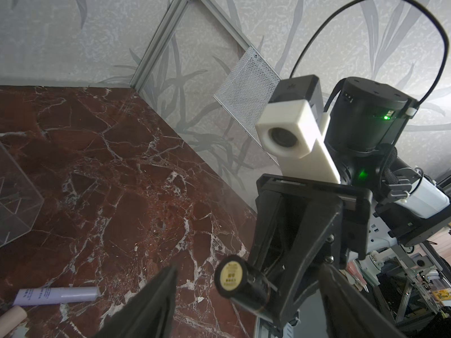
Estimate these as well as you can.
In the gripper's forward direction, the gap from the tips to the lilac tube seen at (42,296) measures 3 in.
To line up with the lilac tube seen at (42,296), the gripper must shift left.
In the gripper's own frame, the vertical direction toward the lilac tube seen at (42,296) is down.
